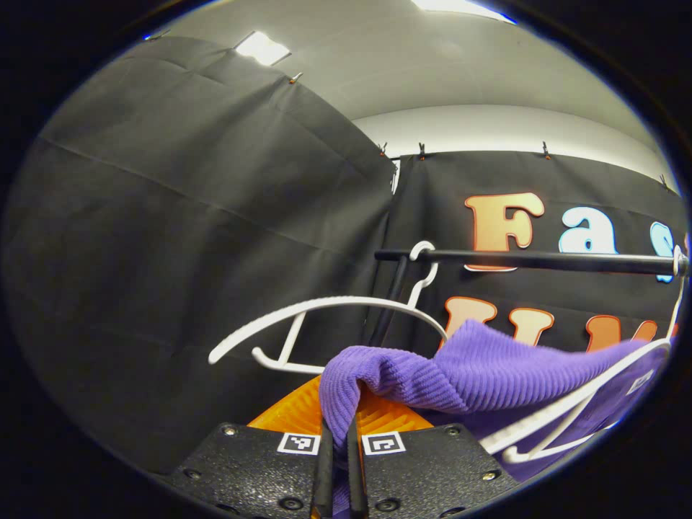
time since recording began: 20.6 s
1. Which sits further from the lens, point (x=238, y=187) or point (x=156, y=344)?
Point (x=238, y=187)
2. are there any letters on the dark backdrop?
yes, there are some big colourful letters on it.
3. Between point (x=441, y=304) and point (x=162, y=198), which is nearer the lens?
Point (x=162, y=198)
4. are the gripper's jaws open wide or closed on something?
they're closed on some fabric.
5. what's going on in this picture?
a gripper is holding a purple ribbed piece of fabric near some white hangers and a black rail, with dark sheets and colourful letters behind.
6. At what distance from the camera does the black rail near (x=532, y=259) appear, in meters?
Approx. 0.167 m
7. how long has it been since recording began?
20.6 seconds
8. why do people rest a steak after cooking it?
resting helps the meat hold on to its juices when you cut it.
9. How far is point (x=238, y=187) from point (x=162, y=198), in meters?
Approx. 0.188 m
